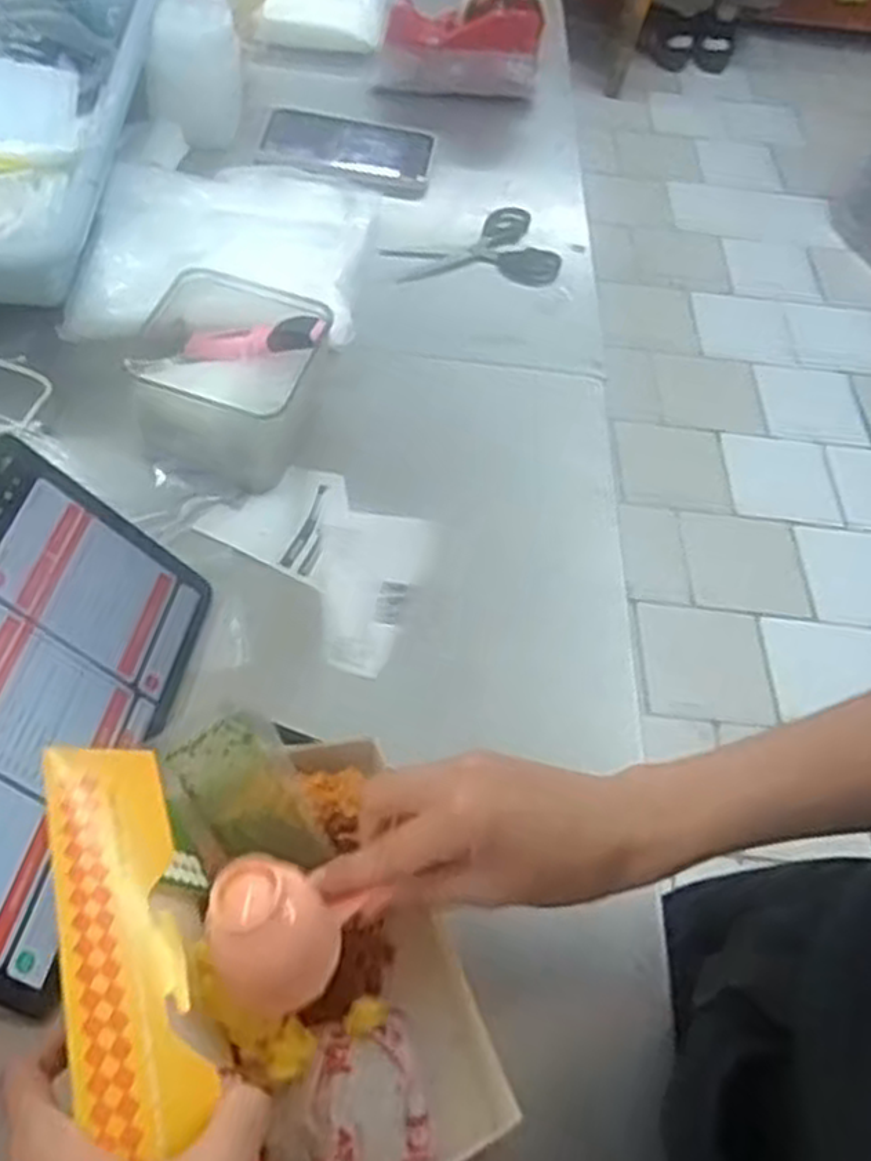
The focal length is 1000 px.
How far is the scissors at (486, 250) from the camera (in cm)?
86.3
